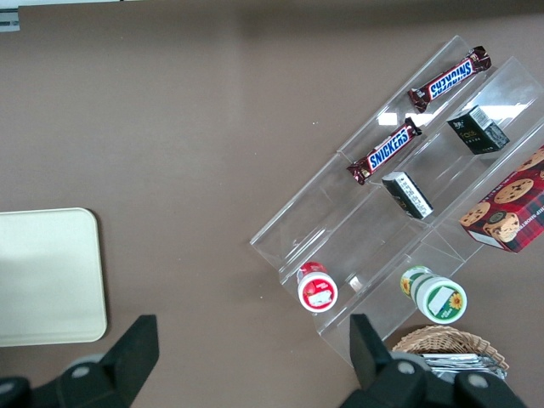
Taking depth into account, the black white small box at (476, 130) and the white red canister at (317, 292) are 316 mm apart.
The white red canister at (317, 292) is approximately 48 mm in width.
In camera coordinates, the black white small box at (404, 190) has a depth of 456 mm.
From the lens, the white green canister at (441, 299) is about 382 mm away.
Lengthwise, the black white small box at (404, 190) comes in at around 76 mm.
